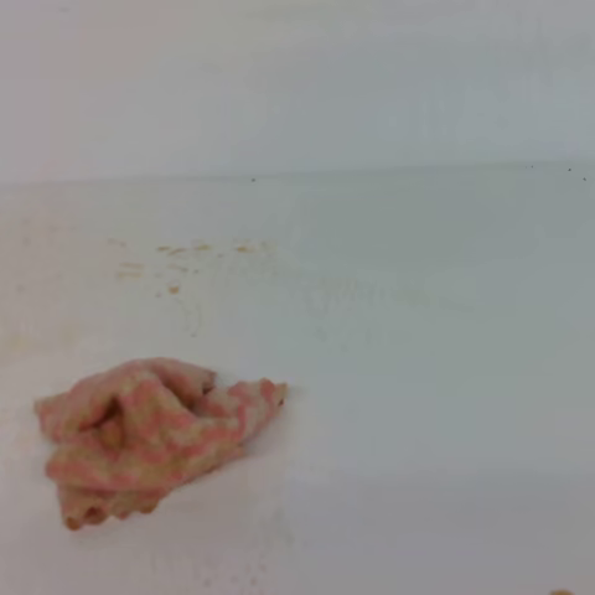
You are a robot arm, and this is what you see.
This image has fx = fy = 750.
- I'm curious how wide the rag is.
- approximately 6.0 cm
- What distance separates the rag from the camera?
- approximately 33.1 cm
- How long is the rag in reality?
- approximately 11.1 cm
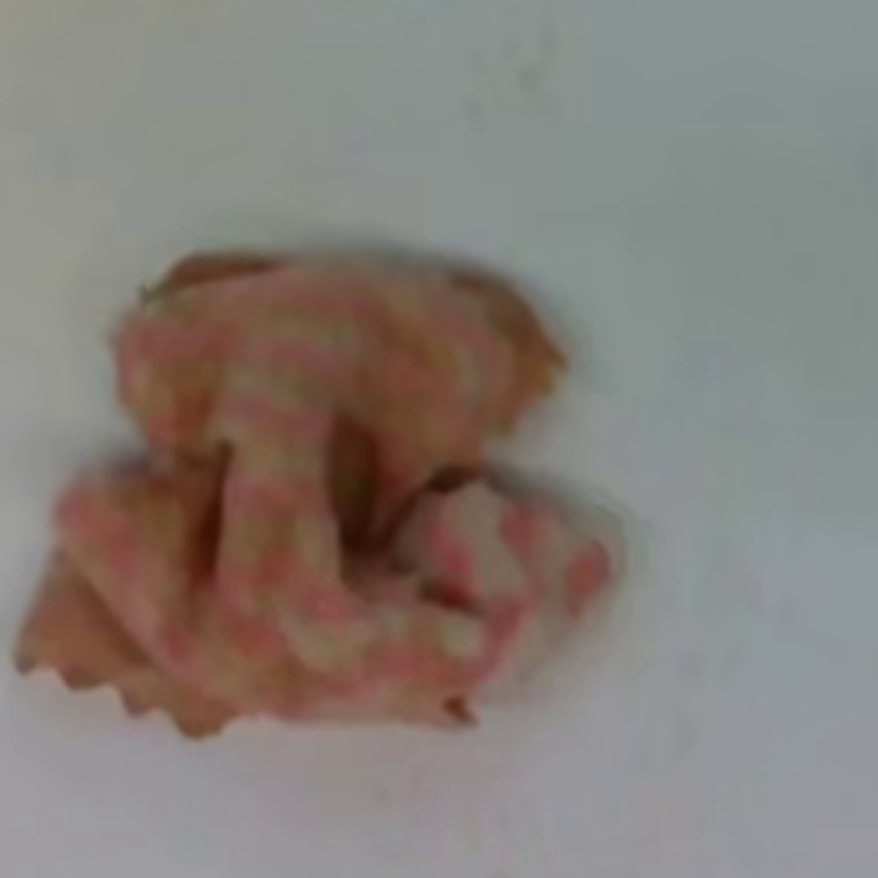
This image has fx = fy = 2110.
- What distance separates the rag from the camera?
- approximately 35.0 cm
